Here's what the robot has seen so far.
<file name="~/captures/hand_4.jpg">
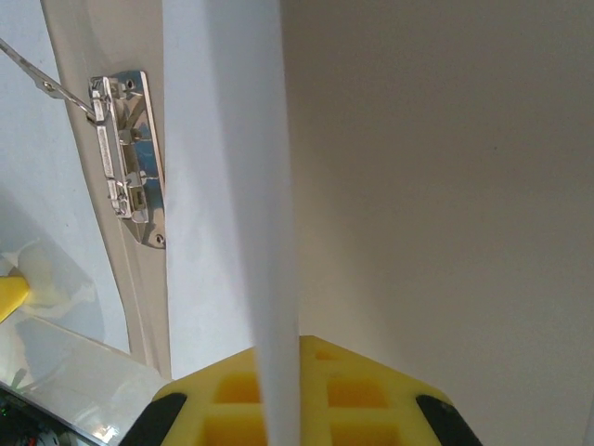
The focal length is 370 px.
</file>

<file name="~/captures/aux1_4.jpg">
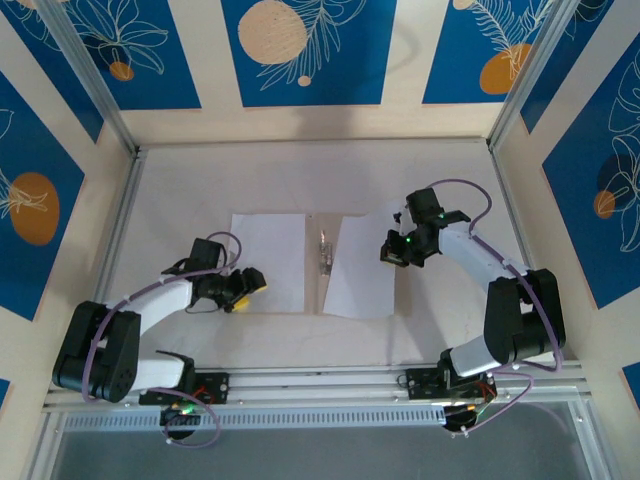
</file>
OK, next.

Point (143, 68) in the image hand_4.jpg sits 197 millimetres from the camera.
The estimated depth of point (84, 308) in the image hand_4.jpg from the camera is 311 millimetres.
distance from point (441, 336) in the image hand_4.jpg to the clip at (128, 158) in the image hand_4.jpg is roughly 198 millimetres
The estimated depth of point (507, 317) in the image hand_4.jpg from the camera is 142 millimetres.
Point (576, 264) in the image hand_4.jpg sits 125 millimetres from the camera.
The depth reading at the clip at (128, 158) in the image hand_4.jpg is 221 millimetres.
